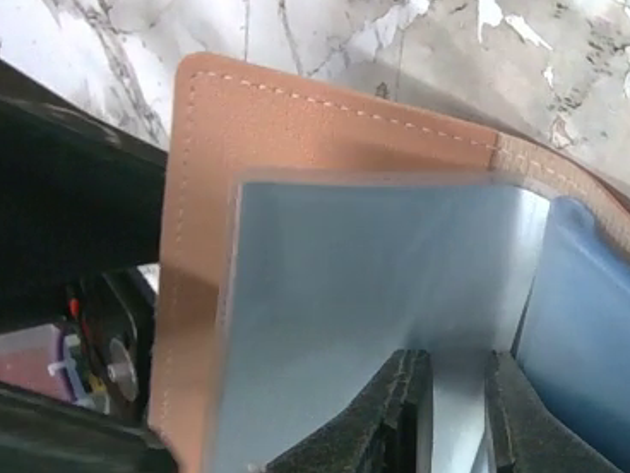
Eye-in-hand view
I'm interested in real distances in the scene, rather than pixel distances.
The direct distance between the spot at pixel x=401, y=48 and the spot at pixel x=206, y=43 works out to 10 cm.
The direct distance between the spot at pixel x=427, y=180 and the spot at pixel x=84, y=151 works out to 7 cm.
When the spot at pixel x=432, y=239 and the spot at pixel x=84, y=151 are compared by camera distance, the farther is the spot at pixel x=84, y=151.
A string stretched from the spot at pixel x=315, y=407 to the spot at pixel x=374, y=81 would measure 7 cm.
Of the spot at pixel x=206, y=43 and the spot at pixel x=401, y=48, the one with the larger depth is the spot at pixel x=206, y=43.
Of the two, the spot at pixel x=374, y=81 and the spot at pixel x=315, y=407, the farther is the spot at pixel x=374, y=81.
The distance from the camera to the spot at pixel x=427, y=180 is 13 cm.
